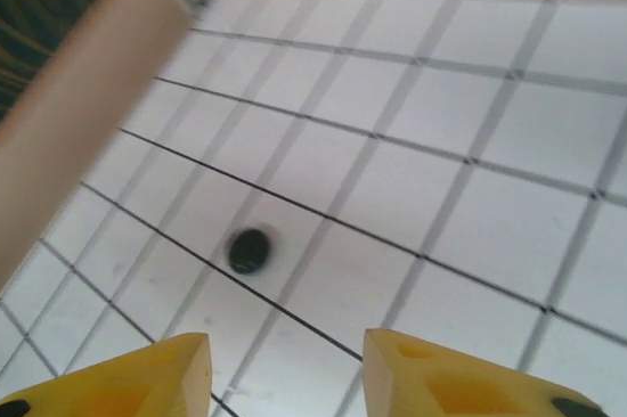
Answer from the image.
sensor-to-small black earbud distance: 454 mm.
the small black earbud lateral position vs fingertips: Left by 30 mm.
